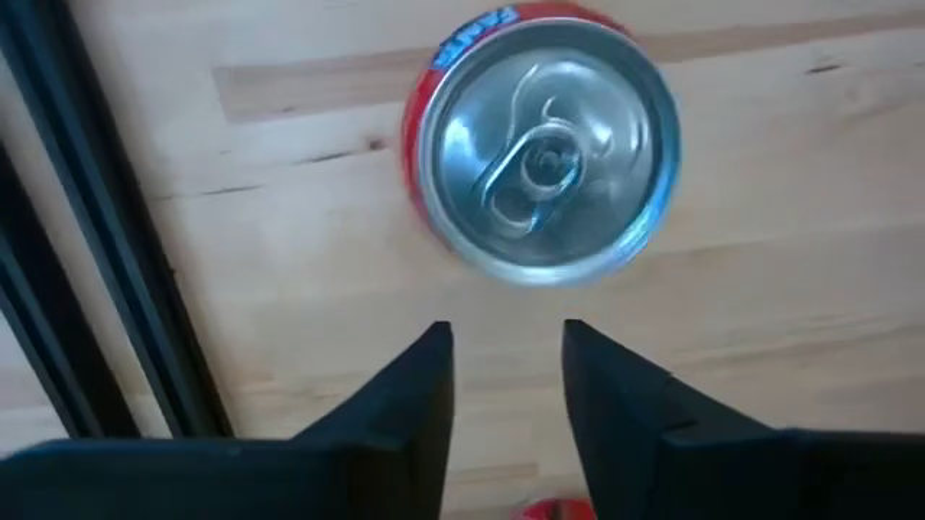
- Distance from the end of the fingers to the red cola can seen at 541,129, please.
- 0.049 metres.
